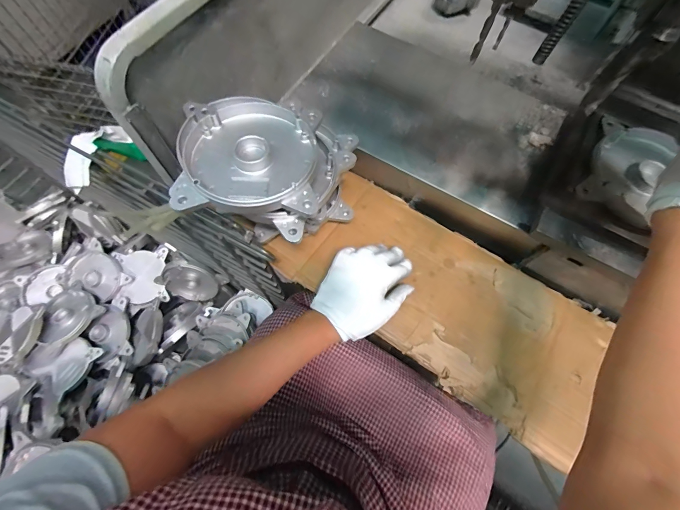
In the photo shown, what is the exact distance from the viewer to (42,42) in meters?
1.347

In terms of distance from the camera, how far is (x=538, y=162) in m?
0.483

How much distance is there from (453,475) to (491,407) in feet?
0.671

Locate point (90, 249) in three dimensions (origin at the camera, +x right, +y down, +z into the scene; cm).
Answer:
(-65.5, -1.4, 84.3)

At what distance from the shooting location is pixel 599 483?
23.0 centimetres

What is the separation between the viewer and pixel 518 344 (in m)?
0.433

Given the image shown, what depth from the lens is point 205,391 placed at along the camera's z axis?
1.118ft

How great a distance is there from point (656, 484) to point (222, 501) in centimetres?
30.5

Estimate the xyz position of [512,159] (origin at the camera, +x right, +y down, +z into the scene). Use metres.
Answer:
(0.260, -0.144, 0.483)

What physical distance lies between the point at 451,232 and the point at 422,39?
55.9cm

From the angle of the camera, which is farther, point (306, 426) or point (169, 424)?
point (306, 426)

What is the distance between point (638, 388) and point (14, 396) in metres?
1.007

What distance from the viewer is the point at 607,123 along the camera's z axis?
43.2cm

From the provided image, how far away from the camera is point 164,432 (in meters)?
0.312

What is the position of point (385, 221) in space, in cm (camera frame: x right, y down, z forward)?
(7.2, -5.3, 50.3)

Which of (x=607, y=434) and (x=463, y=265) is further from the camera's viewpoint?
(x=463, y=265)

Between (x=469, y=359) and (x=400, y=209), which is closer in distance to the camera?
(x=469, y=359)

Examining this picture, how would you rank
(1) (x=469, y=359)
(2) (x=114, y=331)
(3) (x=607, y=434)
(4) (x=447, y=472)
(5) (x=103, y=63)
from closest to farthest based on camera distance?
(3) (x=607, y=434)
(5) (x=103, y=63)
(1) (x=469, y=359)
(4) (x=447, y=472)
(2) (x=114, y=331)

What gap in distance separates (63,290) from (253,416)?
682 mm

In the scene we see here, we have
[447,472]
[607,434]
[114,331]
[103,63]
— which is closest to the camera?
[607,434]

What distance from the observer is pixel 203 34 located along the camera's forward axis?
39.3 centimetres

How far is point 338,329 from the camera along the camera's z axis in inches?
15.90

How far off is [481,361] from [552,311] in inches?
5.37
